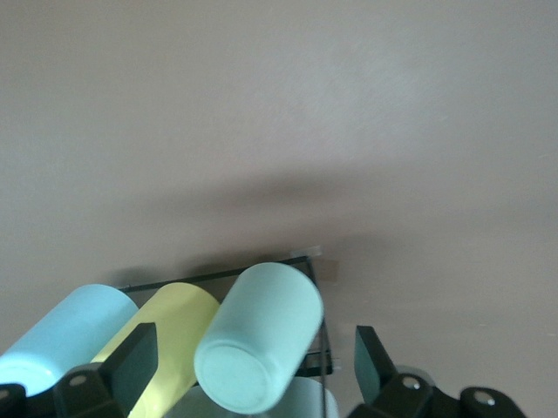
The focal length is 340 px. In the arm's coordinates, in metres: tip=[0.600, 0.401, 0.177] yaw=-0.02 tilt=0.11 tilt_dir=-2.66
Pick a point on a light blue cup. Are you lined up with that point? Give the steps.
Light blue cup: at (250, 352)
Spot straight below the gripper: (276, 273)
Error right in the image ~ -0.009 m
Error up in the image ~ -0.024 m
Image right, in the arm's axes = (cos(yaw), sin(yaw)) = (cos(-0.02), sin(-0.02)) = (1.000, -0.020)
Image up, in the arm's axes = (-sin(yaw), cos(yaw)) = (0.020, 1.000)
Move = error right * image right + error up * image up = -0.009 * (1.000, -0.020) + (-0.024) * (0.020, 1.000) = (-0.009, -0.024) m
Goal = tip + move = (0.600, 0.401) + (-0.009, -0.024) = (0.591, 0.377) m
Distance to move = sqrt((-0.009)**2 + (-0.024)**2) = 0.026 m
Lined up (within 0.02 m)? 0.026 >= 0.02, so no
